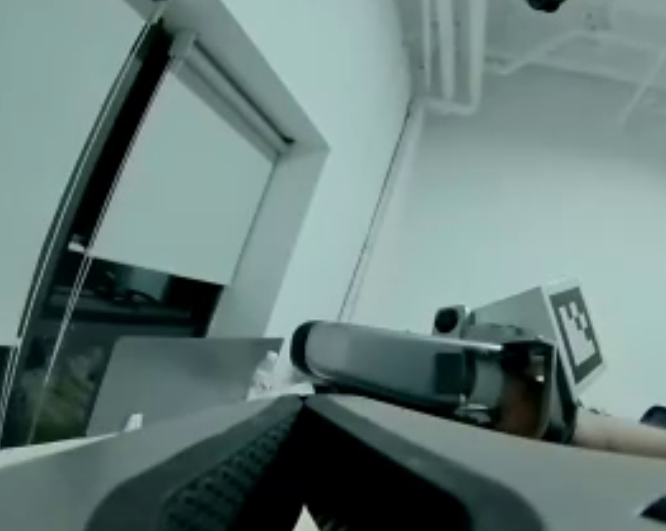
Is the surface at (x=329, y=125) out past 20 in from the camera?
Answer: yes
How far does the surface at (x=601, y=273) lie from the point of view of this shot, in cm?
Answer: 222.8 cm
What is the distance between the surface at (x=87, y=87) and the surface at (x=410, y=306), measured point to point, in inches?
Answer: 87.0 in
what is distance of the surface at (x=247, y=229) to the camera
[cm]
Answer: 144.8 cm
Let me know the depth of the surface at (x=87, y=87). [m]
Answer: 0.625 m
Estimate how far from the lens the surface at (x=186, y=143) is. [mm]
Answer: 1005 mm
